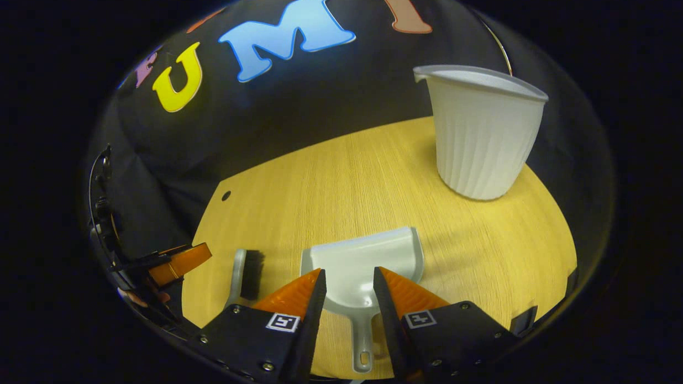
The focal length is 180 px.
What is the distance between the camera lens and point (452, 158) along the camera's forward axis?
0.22 m

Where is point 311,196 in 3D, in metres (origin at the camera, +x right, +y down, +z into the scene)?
(-0.059, 0.010, 0.363)

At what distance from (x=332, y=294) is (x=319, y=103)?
44.7cm

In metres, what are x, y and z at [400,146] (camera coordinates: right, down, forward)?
(0.134, -0.122, 0.392)

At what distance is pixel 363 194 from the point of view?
325 mm

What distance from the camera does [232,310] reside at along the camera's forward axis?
60 mm

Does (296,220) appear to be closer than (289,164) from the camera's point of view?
Yes

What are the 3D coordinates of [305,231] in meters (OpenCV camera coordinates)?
(-0.062, 0.076, 0.306)

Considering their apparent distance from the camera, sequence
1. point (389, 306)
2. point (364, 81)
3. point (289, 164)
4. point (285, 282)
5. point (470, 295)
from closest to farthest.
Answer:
point (389, 306)
point (470, 295)
point (285, 282)
point (364, 81)
point (289, 164)

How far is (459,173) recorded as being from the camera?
22.7 cm

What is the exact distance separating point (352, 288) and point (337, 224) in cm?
12.2

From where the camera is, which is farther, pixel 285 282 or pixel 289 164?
pixel 289 164

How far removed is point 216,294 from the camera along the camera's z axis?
0.26 metres

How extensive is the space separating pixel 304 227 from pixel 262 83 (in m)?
0.38

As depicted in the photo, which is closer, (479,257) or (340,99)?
(479,257)

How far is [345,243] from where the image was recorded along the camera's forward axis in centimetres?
26.0

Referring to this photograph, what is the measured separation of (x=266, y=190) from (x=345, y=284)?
32.3 centimetres

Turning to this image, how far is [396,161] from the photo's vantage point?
36.1 centimetres

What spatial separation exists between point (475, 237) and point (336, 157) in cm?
35.1

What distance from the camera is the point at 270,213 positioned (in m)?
0.37

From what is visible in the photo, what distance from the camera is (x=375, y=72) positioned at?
1.071ft

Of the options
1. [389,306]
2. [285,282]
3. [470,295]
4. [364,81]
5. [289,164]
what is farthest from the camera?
[289,164]

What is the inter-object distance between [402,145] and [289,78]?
316 millimetres
